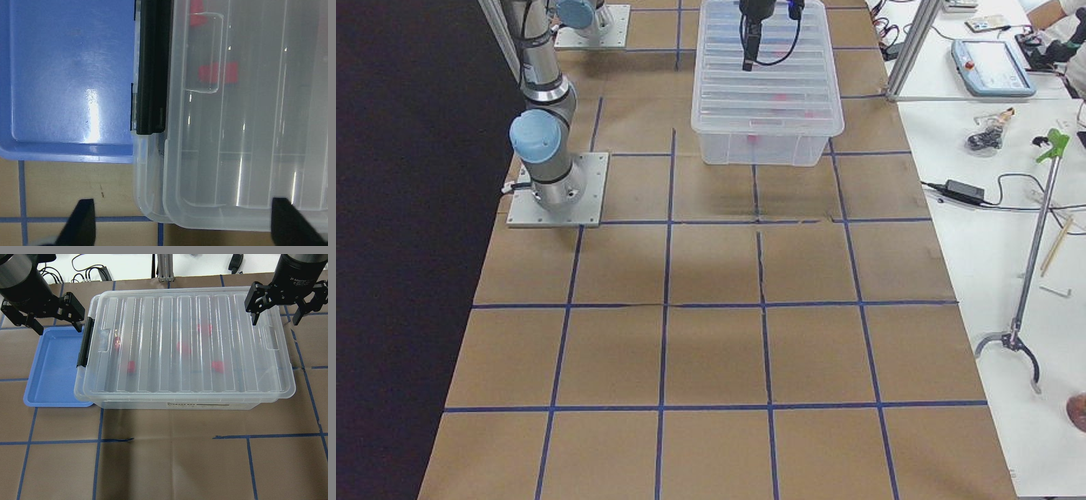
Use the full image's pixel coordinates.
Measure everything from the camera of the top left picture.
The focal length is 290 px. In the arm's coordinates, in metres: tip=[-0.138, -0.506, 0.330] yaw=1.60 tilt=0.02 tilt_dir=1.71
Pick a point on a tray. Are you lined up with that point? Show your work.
Tray: at (68, 58)
Where the gripper would land: (170, 135)
Offset right in the image ≈ -0.156 m
Offset up in the image ≈ 0.090 m
Image right, in the arm's axes = (cos(yaw), sin(yaw)) = (cos(1.60), sin(1.60)) = (-0.029, 1.000)
Image up, in the arm's axes = (-sin(yaw), cos(yaw)) = (-1.000, -0.029)
Move = offset right × image right + offset up × image up = -0.156 × (-0.029, 1.000) + 0.090 × (-1.000, -0.029) = (-0.085, -0.159) m
New position = tip + move = (-0.138, -0.506) + (-0.085, -0.159) = (-0.223, -0.665) m
Length of the move = √((-0.085)² + (-0.159)²) = 0.180 m
Lined up (within 0.02 m)? 0.180 ≥ 0.02, so no
